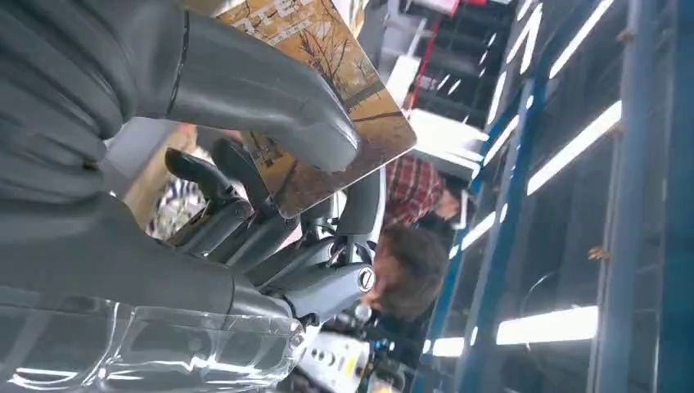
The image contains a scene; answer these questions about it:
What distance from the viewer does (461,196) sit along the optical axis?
2.481 m

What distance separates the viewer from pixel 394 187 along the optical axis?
2329 millimetres

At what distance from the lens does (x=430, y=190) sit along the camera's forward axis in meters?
2.332

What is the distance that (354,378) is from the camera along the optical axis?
1974mm

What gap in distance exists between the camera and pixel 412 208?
7.754ft

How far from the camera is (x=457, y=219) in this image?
8.293 feet

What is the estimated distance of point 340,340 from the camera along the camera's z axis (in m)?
1.997
